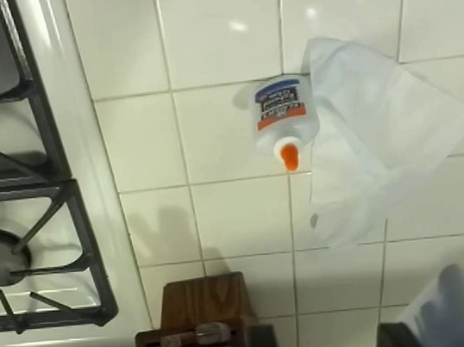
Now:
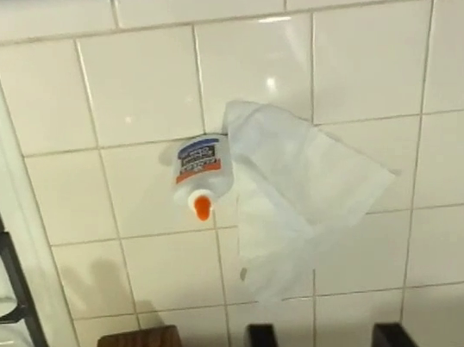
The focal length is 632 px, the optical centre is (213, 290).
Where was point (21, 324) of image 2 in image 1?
[86, 271]
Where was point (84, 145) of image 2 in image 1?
[156, 88]
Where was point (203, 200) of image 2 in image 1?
[291, 148]
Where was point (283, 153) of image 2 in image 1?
[364, 94]
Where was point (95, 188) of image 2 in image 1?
[165, 133]
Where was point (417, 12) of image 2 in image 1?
out of view
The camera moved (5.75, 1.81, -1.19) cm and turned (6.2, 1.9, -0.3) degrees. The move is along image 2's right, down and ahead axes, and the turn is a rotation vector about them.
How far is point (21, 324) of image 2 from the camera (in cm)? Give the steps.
Match in image 1: (86, 271)
Lens distortion: small
Corrected for the turn = (86, 271) rotated by (-6.2, -1.9, 0.3) degrees = (64, 339)
Disparity in x = 64 - 21 = 43 px
Pixels from centre = 64 - 213 = -149 px
Depth = (focal length * move right - pixels from centre * move ahead) / disparity = (632 * 5.75 - (-149) * (-1.19)) / 43 = (3634 - 177.31) / 43 = 3456.69 / 43 = 80.4 cm
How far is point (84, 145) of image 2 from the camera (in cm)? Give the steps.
Match in image 1: (156, 88)
Lens distortion: small
Corrected for the turn = (156, 88) rotated by (-6.2, -1.9, 0.3) degrees = (138, 160)
Disparity in x = 138 - 84 = 54 px
Pixels from centre = 138 - 213 = -75 px
Depth = (focal length * move right - pixels from centre * move ahead) / disparity = (632 * 5.75 - (-75) * (-1.19)) / 54 = (3634 - 89.25) / 54 = 3544.75 / 54 = 65.6 cm
